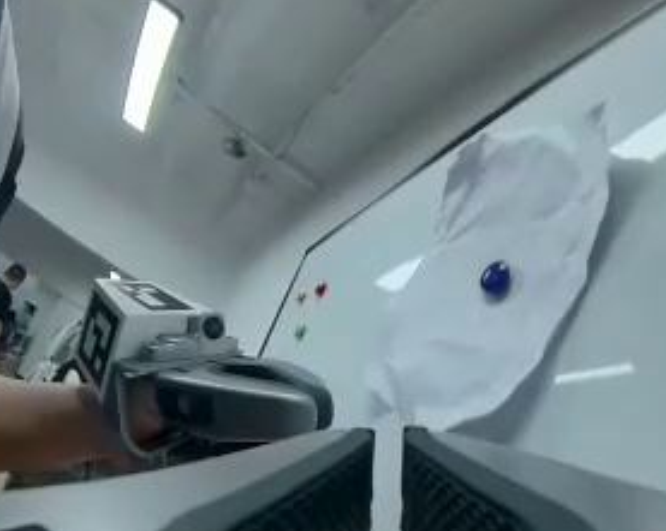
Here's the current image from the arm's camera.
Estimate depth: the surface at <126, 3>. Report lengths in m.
roughly 2.0 metres
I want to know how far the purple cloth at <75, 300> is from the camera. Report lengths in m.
no purple cloth in view
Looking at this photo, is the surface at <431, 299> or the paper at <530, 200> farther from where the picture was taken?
the surface at <431, 299>
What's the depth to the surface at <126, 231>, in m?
roughly 3.5 metres
